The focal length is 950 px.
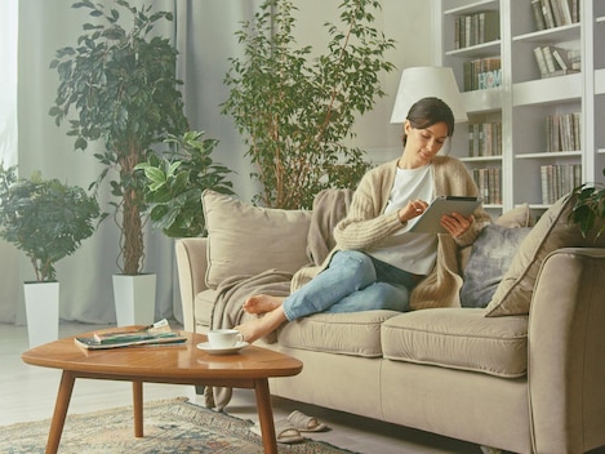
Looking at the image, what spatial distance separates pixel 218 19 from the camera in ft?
20.1

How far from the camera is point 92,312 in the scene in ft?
19.7

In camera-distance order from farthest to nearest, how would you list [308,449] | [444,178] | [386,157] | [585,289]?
[386,157] > [444,178] > [308,449] > [585,289]

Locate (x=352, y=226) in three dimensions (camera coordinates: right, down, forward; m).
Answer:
(0.18, 0.00, 3.32)

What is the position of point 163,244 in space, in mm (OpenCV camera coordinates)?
(-892, 112, 6140)

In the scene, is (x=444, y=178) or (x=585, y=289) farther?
(x=444, y=178)

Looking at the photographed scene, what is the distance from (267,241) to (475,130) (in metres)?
2.17

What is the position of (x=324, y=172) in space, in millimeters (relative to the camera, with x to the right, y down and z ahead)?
(129, -321, 5596)

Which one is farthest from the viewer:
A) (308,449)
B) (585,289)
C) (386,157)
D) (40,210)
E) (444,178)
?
(386,157)

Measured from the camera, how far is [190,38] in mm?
6120

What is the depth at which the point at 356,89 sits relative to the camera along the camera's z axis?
5361 millimetres

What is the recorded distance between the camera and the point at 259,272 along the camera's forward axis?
12.1 feet

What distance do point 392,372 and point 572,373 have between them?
1.97 ft

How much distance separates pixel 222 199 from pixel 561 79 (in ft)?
6.55

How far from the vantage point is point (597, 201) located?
4.72ft

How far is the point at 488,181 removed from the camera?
5.41 meters

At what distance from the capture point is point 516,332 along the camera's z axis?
8.10 ft

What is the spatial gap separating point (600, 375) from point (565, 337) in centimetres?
18

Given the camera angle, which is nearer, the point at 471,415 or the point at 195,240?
the point at 471,415

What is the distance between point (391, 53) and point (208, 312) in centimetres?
291

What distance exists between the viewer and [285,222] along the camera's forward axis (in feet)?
12.4

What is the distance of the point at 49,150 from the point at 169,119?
78 cm

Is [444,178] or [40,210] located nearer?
[444,178]
